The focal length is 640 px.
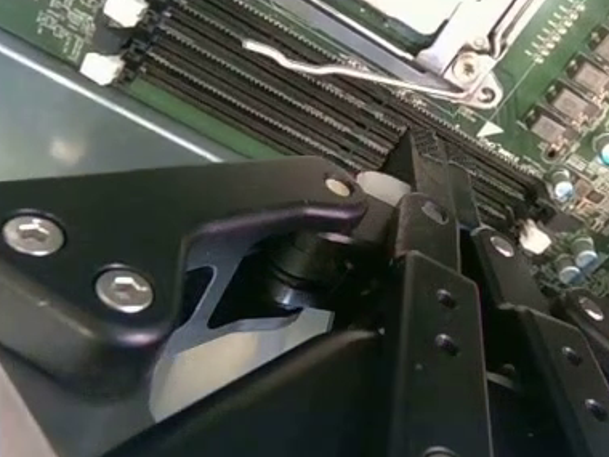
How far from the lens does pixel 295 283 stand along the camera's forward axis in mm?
109

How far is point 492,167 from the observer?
211mm

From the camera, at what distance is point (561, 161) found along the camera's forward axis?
209mm

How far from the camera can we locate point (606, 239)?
0.739 feet

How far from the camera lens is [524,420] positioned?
0.083 m

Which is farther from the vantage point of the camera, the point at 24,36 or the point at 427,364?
the point at 24,36

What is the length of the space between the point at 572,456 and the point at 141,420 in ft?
0.161

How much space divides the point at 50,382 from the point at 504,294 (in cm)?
6.9

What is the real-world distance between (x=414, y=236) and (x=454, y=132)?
107 millimetres

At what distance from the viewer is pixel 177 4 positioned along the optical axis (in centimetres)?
19.1

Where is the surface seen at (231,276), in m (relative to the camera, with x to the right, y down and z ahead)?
(-0.011, 0.007, 0.099)

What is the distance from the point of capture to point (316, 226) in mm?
104

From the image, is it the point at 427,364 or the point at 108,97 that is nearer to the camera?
the point at 427,364

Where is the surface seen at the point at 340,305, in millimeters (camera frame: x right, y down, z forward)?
(7, 13, 113)

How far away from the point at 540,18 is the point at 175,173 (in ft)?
0.448

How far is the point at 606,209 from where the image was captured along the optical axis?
0.217 meters

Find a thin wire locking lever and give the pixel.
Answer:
(338, 72)
